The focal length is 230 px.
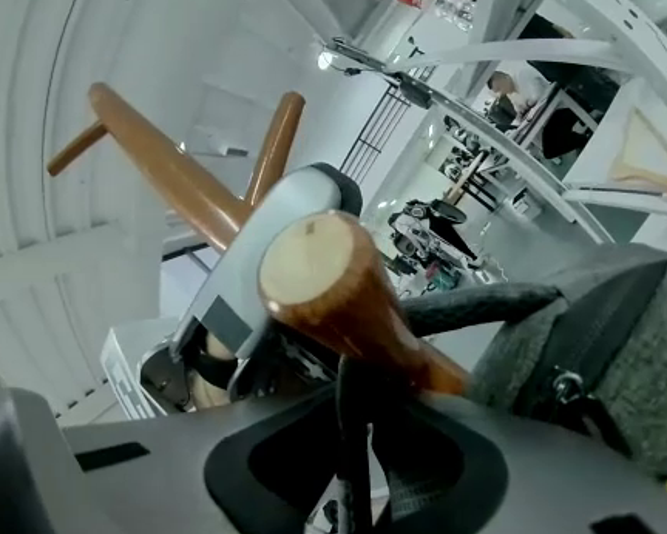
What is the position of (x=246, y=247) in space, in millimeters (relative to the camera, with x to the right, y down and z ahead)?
(-30, -7, 79)

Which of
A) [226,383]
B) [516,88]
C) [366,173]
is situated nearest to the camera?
[226,383]

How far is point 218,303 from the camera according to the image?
83 millimetres

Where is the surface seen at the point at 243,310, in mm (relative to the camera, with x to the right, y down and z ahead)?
(-32, 16, 81)

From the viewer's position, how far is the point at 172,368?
0.330ft

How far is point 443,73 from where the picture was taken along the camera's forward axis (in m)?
3.912

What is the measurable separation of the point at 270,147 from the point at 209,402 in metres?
0.142

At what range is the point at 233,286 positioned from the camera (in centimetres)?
8.1

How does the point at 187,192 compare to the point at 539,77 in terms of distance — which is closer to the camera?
the point at 187,192

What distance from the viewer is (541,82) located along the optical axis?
1.128 metres

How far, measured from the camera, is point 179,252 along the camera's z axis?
4500 mm

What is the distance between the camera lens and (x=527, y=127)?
115.9 cm

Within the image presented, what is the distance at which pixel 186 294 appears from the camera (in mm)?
3754

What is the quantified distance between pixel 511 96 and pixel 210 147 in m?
4.617

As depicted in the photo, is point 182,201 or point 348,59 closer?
point 182,201

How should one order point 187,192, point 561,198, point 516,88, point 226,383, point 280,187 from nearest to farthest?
point 280,187 → point 226,383 → point 187,192 → point 561,198 → point 516,88

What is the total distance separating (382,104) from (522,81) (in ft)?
12.242

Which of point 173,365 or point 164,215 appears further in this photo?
point 164,215

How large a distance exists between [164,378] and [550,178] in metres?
0.883

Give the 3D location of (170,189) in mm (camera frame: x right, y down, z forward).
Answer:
(-101, -47, 127)

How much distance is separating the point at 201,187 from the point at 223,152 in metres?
4.864

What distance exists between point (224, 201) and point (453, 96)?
75.0 centimetres

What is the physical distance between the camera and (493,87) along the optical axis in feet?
4.681
